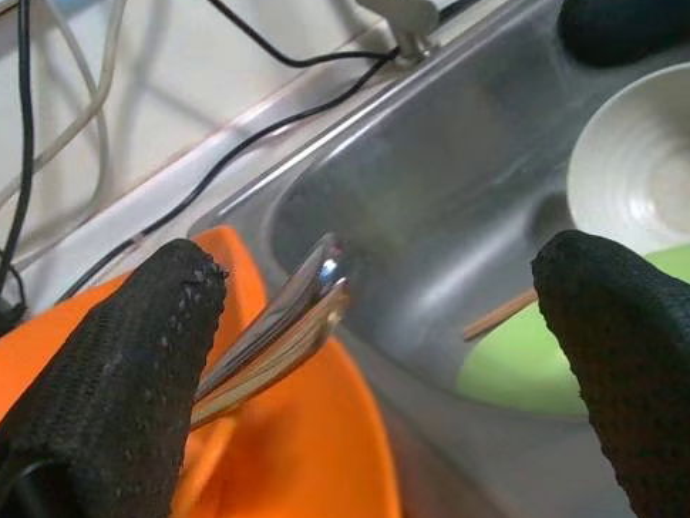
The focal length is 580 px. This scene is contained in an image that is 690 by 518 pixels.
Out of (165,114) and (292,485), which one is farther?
(165,114)

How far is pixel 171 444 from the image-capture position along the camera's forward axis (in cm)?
7.8

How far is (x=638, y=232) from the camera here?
0.432 meters

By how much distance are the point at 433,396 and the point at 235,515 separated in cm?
7.6

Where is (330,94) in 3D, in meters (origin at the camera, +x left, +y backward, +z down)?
(0.013, -0.522, -0.149)

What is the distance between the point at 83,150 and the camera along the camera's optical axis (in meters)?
0.461

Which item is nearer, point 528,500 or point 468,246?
point 528,500

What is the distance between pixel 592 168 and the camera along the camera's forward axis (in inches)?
17.36

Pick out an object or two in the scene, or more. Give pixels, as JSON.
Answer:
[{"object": "metal spoon", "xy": [276, 336]}]

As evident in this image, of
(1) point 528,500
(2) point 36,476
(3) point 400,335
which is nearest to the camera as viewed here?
(2) point 36,476

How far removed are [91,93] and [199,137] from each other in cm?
10.0

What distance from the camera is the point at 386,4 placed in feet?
1.455

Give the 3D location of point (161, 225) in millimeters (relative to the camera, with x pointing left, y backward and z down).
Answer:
(154, -482, -27)

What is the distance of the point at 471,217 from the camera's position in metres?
0.497

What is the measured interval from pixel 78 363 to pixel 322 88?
48.4 centimetres

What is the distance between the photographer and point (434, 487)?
0.166m

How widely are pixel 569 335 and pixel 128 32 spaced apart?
1.504 feet

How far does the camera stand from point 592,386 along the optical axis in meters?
0.086
